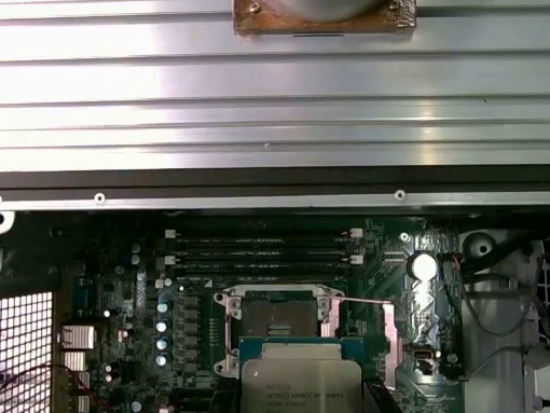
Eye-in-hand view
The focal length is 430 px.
- Can you tell me whether the cpu @ (298, 401) or the point at (478, 388) is closer to the camera?
- The cpu @ (298, 401) is closer.
- Distance of the point at (193, 403) from the lens?
- The point at (193, 403) sits about 32.4 centimetres away.
- Tell me whether the point at (509, 403) is closer to the camera than the point at (24, 87).
- Yes
